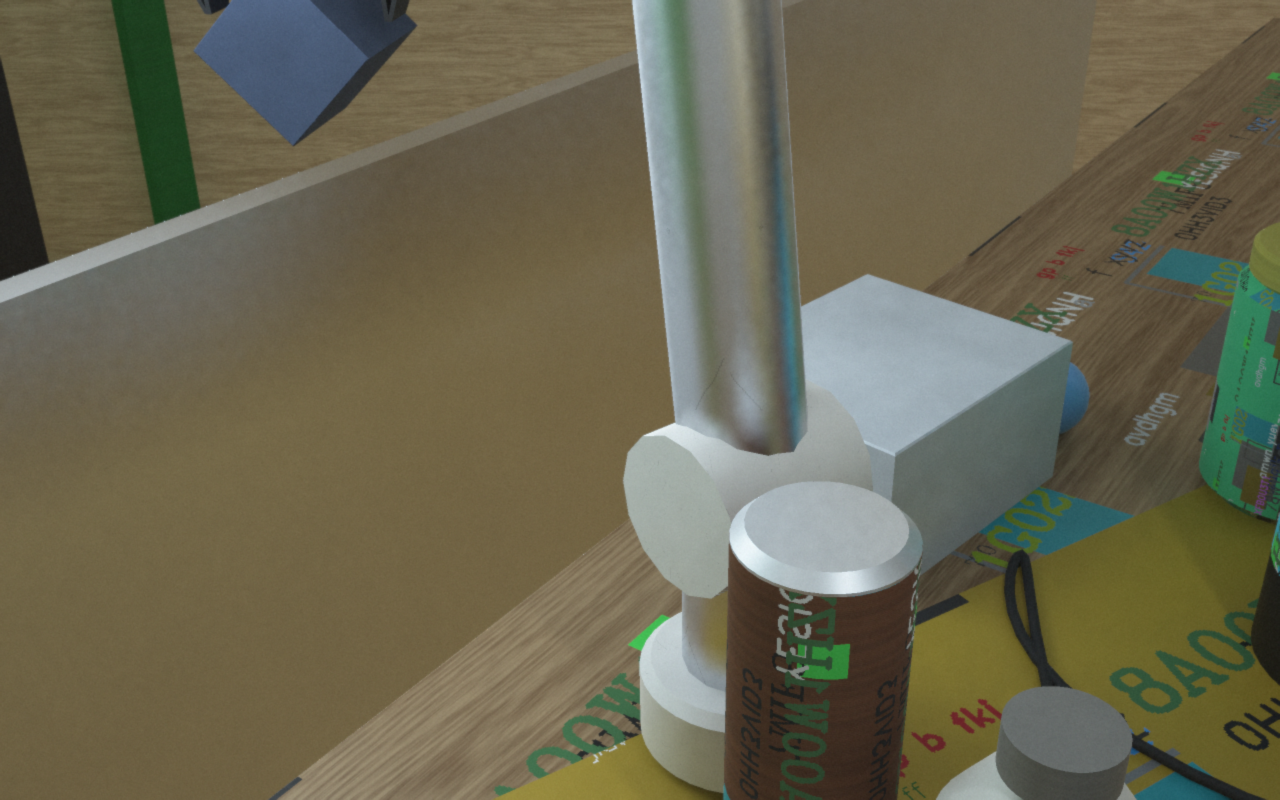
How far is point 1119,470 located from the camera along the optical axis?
65.5 centimetres

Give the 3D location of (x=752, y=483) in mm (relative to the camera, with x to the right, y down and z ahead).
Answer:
(34, 25, 417)

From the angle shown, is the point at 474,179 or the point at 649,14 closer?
the point at 649,14

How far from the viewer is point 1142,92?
2.780 metres

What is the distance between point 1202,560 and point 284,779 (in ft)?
1.648

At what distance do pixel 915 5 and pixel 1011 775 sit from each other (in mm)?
967

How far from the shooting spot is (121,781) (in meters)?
0.675

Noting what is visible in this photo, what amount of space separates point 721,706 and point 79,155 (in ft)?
9.140

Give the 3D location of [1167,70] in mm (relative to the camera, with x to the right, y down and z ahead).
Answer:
(1063, -664, 2757)

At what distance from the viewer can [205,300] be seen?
2.092ft

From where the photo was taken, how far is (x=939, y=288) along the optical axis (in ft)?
2.776

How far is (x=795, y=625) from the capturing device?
362 mm

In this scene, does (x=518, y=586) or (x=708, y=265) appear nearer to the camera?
(x=708, y=265)

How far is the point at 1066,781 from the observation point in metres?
0.314

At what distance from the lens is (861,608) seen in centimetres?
35.8

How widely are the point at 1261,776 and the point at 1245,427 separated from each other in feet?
0.587

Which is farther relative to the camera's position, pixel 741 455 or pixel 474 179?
pixel 474 179
